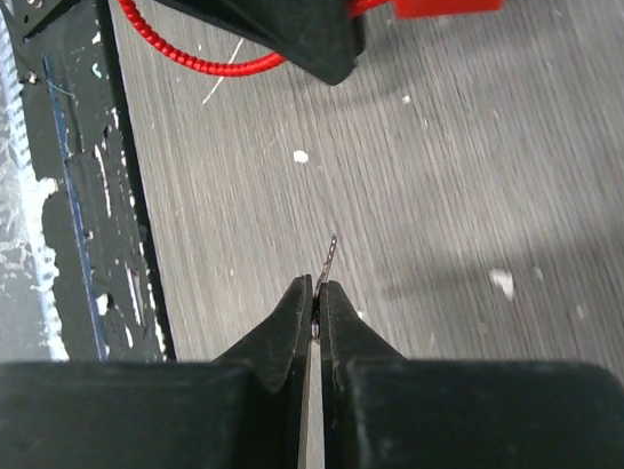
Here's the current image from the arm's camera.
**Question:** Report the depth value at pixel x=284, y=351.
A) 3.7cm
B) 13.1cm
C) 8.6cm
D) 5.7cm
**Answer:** C)

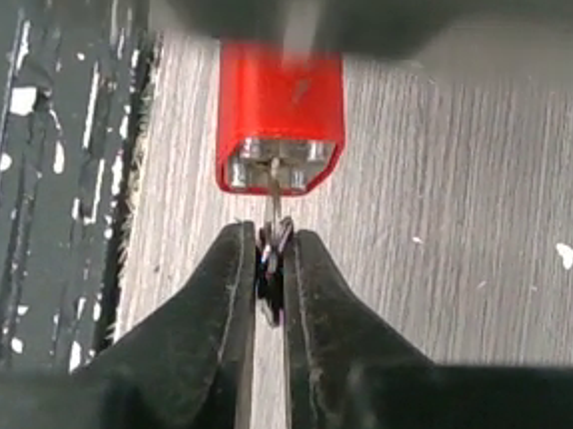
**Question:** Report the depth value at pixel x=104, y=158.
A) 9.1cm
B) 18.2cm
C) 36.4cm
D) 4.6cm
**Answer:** C)

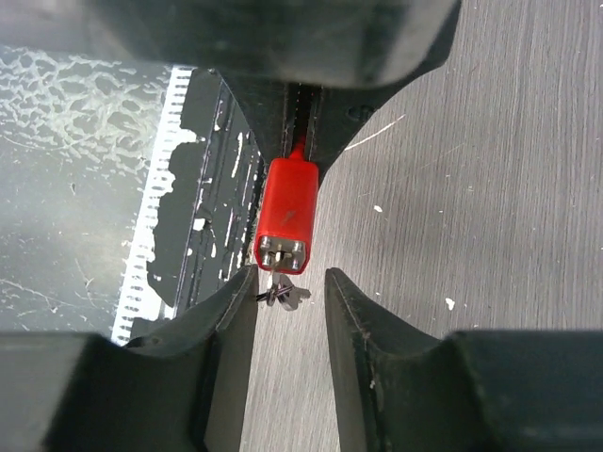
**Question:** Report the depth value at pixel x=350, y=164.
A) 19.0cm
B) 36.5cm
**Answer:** B)

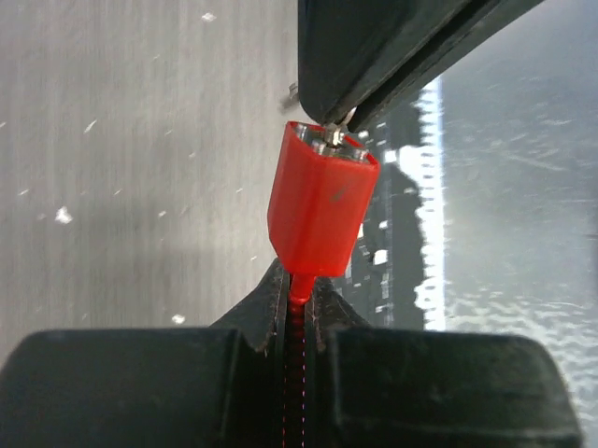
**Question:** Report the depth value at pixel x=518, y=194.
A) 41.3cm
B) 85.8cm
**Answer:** A)

